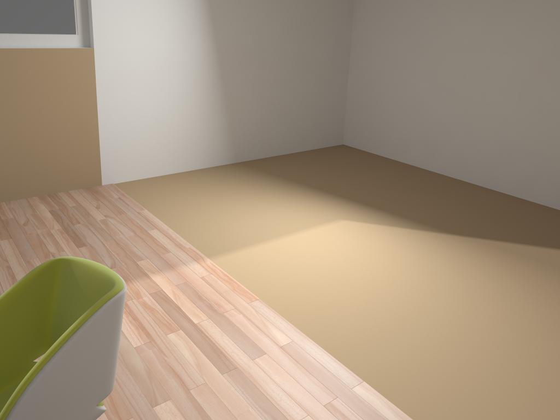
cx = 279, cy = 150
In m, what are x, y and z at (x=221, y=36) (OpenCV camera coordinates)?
(-0.62, -1.20, 5.09)

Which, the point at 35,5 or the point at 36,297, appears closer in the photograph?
the point at 36,297

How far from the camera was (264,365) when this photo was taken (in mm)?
2310

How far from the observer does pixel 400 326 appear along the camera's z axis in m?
2.66

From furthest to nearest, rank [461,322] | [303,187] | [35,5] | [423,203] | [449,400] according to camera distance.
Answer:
[303,187] → [423,203] → [35,5] → [461,322] → [449,400]

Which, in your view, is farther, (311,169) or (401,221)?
(311,169)

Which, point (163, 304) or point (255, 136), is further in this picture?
point (255, 136)

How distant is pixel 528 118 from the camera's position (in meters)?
4.63

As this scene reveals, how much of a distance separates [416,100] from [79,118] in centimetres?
364

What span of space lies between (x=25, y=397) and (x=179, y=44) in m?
4.00

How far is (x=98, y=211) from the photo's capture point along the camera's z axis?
4.04 meters

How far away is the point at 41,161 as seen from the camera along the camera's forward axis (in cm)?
428

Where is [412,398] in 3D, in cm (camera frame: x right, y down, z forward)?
(59, 110, 214)

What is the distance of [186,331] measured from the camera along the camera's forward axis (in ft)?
8.32

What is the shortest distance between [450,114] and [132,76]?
11.0 feet

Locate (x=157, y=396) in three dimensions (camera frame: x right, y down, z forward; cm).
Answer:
(-53, 107, 209)

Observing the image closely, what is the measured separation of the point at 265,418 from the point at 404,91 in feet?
14.5

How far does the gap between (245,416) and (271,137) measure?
159 inches

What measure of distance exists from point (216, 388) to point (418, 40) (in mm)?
4457

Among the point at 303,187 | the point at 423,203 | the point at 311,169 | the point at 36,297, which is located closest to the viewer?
the point at 36,297

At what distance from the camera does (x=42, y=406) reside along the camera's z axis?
4.13 feet

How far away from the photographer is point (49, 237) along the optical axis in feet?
11.6

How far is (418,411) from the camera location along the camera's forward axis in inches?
81.5
